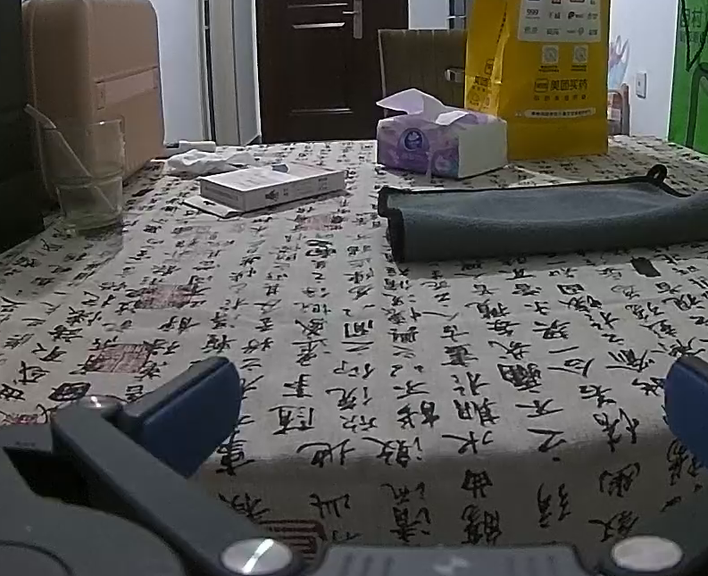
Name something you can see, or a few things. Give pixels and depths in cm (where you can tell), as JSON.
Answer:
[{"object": "yellow bag", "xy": [544, 42], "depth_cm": 76.7}, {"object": "grey towel", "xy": [557, 219], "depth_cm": 52.4}, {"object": "glass", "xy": [88, 176]}, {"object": "calligraphy-print cloth", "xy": [459, 319], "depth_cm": 41.2}]

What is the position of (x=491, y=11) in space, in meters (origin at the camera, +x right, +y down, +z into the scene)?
(0.176, -0.364, 0.813)

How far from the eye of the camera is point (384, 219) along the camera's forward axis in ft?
2.046

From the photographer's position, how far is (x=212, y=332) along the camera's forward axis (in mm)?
414

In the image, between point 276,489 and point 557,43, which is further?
point 557,43

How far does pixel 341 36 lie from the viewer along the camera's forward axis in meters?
4.800

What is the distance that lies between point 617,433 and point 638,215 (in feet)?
0.913

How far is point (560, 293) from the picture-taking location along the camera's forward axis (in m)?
0.436

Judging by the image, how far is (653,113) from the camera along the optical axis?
6.619ft

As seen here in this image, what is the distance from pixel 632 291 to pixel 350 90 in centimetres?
474.9

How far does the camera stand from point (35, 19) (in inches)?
23.99

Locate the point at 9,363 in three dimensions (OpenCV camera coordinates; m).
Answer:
(-0.212, 0.051, 0.369)

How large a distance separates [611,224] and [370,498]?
0.324 metres

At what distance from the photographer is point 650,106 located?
2.057m

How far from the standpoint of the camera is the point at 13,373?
36.0cm

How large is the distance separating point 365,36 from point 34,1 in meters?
4.489

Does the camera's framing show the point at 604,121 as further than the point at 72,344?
Yes

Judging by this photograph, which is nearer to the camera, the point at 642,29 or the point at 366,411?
the point at 366,411
